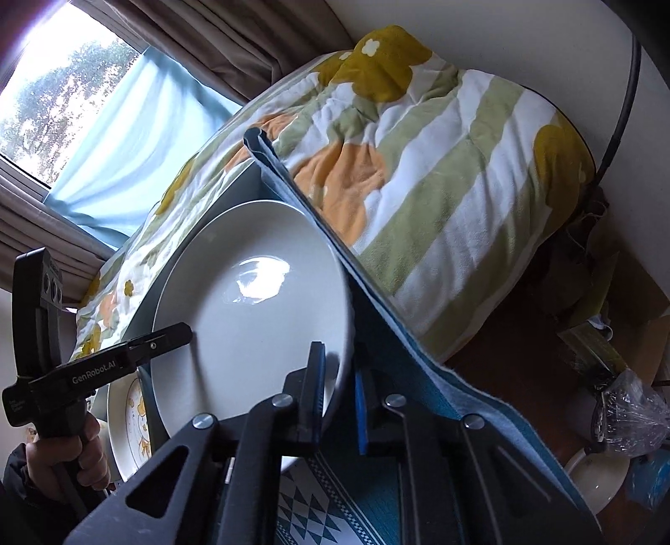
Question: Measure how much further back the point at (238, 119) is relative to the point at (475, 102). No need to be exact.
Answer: 37 centimetres.

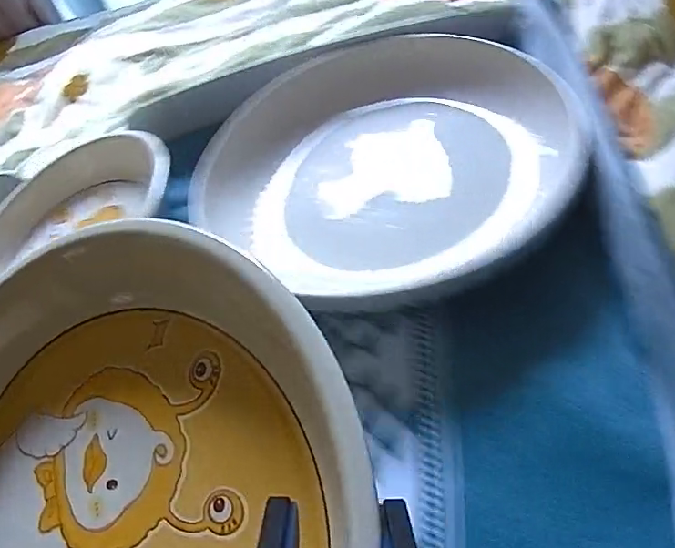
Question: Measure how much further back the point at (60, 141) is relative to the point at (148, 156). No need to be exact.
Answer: 55 centimetres.

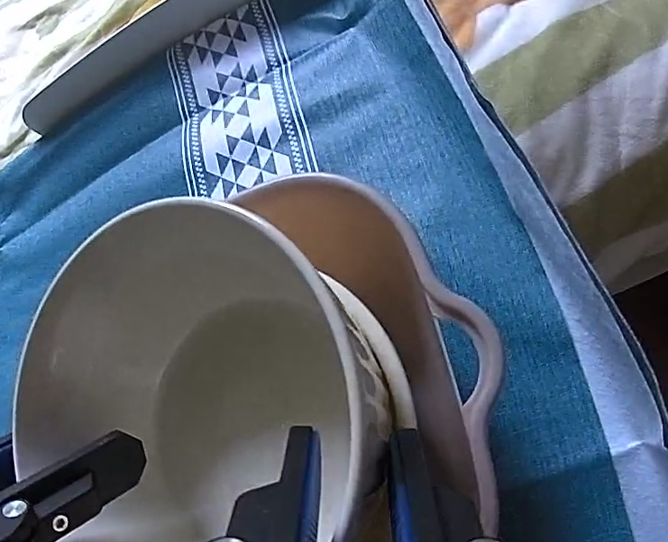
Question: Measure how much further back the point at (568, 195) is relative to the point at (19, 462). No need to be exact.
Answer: 29 centimetres.

